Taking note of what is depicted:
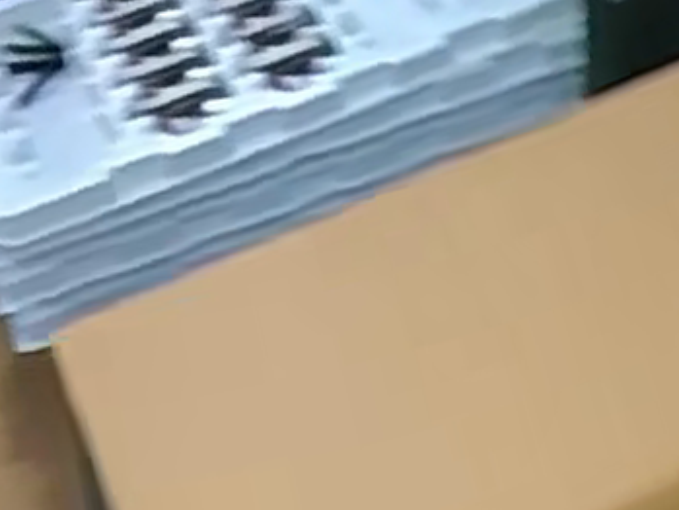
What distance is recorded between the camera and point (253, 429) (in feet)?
2.140

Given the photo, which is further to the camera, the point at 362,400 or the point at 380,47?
the point at 380,47

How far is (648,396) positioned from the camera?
65.7cm

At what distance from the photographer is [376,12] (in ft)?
3.259

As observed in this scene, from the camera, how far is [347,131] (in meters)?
0.965

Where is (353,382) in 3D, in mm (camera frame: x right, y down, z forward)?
(7, 55, 642)

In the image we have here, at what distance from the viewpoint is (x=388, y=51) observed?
97.0 cm

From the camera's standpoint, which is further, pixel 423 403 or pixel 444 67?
pixel 444 67

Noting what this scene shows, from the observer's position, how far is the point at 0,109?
1.029m

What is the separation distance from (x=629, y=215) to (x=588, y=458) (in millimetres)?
124

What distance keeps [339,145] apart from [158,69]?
141mm

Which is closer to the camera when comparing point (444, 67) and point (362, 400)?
point (362, 400)

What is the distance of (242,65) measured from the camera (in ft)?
3.258

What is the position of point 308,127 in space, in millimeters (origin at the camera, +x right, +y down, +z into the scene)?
(-20, -83, 954)

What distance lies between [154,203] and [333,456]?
349mm

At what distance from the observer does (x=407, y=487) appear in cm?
67.1

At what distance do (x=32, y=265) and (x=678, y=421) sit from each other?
477 mm

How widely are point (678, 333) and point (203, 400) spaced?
21.0cm

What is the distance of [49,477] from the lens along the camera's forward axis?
1.117 m

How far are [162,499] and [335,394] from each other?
0.091m

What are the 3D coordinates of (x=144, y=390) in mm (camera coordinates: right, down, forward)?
(-81, 57, 633)
